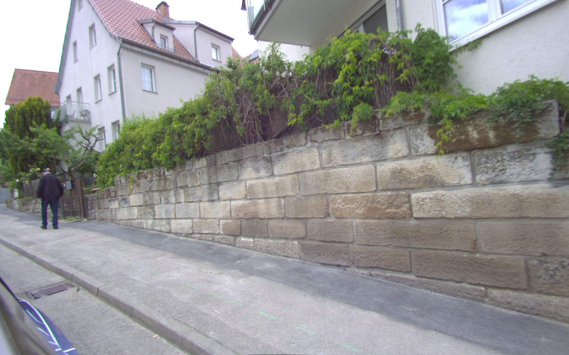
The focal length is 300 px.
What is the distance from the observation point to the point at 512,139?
2.60 meters

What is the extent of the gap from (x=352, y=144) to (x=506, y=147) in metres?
1.52

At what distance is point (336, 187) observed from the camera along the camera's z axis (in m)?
3.83

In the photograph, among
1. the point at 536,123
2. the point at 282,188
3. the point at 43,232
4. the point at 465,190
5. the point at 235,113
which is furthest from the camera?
the point at 43,232

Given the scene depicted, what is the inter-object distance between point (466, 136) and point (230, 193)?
369 cm

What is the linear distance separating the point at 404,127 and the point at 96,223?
900 centimetres

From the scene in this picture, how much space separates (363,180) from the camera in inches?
141

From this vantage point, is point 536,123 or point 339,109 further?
point 339,109

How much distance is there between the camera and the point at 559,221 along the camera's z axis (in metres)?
2.40

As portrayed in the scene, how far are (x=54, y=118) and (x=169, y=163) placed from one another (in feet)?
46.2

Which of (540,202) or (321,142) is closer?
(540,202)

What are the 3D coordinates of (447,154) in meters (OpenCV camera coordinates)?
(1.66, -0.21, 2.93)

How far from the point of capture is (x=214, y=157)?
5.58 m

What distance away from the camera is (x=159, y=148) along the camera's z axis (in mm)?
6513

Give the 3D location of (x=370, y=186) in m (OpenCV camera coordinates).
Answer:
(1.07, 0.12, 3.51)

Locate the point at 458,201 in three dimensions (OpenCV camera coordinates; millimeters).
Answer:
(1753, 241, 2907)

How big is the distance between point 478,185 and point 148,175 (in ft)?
22.1

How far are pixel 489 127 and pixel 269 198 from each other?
117 inches

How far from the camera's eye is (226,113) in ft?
16.9

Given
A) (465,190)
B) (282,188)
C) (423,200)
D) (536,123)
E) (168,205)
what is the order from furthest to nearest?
(168,205), (282,188), (423,200), (465,190), (536,123)

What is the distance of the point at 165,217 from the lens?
6709mm

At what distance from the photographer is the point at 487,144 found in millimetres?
2752
